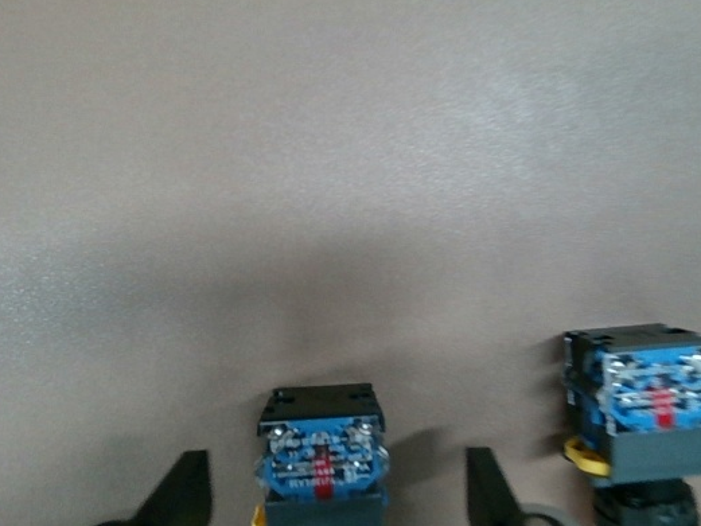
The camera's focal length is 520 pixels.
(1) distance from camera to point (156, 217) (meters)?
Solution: Approx. 0.160m.
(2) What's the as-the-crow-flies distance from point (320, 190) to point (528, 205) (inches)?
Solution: Approx. 2.5in.
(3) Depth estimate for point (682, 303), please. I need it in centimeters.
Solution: Approx. 16.1cm.
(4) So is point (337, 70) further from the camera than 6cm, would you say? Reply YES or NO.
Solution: YES.
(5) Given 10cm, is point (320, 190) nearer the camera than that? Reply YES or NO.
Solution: NO.
